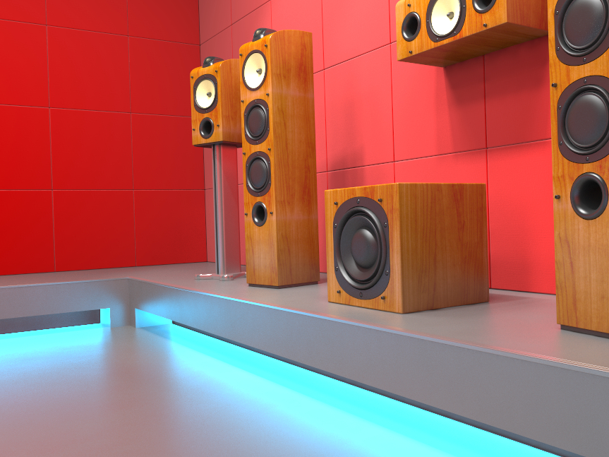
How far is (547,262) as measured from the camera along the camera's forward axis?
6.66 ft

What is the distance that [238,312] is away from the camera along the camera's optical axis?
2168mm

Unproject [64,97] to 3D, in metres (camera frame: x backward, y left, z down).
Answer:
(-3.84, 1.48, -0.80)

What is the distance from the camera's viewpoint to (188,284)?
276cm

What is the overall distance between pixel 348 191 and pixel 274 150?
2.06ft

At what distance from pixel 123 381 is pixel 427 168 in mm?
1379

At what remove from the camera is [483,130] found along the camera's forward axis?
7.34ft

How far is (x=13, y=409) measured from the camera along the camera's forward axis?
70.7 inches

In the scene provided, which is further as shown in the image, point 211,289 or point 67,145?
point 67,145

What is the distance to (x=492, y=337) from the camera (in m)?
1.35

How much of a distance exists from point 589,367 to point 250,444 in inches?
30.4

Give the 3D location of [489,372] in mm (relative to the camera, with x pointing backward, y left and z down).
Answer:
(-1232, -363, 283)

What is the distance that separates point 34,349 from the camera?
2.68 metres

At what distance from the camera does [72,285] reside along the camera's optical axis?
3.09 m

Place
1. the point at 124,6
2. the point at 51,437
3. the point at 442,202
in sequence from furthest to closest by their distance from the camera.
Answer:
1. the point at 124,6
2. the point at 442,202
3. the point at 51,437

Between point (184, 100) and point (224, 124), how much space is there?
150 centimetres

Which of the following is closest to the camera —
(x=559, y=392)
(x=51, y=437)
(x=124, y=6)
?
(x=559, y=392)

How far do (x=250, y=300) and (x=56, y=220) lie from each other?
2.19 m

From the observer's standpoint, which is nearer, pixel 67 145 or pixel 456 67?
pixel 456 67

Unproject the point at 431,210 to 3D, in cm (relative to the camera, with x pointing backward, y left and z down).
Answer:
(-177, -36, -5)

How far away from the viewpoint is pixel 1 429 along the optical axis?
5.30 ft

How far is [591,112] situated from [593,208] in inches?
8.0

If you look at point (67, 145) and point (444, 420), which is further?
point (67, 145)
